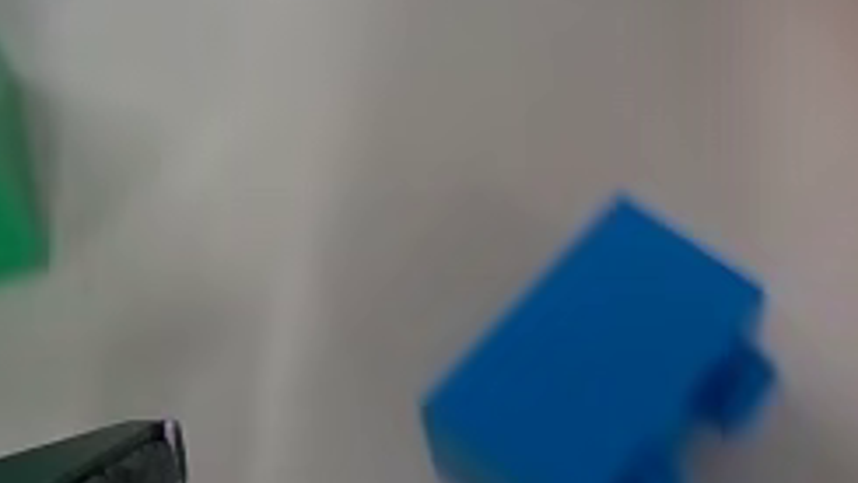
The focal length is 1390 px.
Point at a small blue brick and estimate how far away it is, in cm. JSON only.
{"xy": [565, 421], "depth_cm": 13.3}
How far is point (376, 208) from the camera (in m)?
0.165
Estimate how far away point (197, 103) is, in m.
0.174
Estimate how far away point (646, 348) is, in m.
0.137
